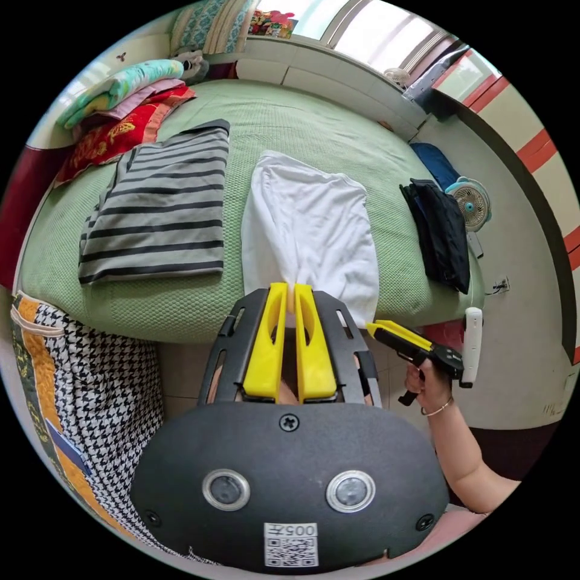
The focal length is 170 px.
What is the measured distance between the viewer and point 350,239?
1.405 feet

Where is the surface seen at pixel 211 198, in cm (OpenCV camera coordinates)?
(-16.8, -19.7, 29.6)

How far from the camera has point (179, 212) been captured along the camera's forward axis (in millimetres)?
275

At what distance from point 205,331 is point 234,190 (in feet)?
1.09

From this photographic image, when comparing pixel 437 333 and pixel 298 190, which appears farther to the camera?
pixel 437 333

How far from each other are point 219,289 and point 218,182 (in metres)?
0.23

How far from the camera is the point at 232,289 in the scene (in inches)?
12.82

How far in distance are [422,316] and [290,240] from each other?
1.756 feet

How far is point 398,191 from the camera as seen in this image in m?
0.59

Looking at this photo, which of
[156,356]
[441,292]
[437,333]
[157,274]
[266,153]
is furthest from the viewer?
[437,333]

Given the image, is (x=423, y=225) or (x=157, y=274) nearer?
(x=157, y=274)

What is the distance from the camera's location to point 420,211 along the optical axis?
51.6 cm

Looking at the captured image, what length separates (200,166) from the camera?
0.29m

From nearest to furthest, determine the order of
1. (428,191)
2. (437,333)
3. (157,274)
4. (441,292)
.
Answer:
(157,274) → (428,191) → (441,292) → (437,333)

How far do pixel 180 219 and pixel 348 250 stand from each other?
395mm

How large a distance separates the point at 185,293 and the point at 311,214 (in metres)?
0.35

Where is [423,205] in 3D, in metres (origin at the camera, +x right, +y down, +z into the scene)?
(0.515, -0.347, 0.496)

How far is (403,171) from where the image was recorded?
2.373 ft

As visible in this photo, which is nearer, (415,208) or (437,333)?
(415,208)

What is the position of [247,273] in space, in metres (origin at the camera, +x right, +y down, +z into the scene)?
(-0.088, -0.039, 0.326)

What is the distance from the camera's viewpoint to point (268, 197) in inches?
14.00

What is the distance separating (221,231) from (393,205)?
62.6 centimetres

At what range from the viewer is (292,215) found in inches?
15.42
